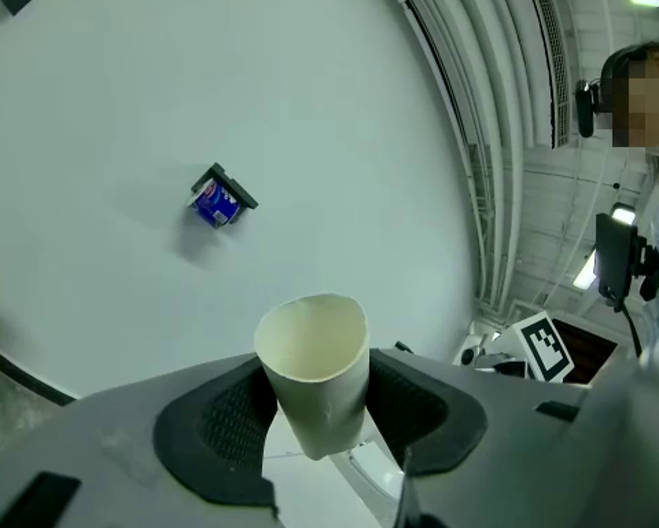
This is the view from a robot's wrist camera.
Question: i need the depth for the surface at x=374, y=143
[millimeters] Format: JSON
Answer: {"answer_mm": 903}

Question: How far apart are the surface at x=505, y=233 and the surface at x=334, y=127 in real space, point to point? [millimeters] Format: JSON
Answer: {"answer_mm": 2295}

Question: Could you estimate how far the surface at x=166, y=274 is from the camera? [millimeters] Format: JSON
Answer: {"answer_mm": 544}

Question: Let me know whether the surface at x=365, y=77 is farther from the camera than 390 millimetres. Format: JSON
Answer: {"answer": true}

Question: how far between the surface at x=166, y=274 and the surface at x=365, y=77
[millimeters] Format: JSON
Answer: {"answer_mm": 1164}

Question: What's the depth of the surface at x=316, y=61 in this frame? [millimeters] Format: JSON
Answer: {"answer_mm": 602}

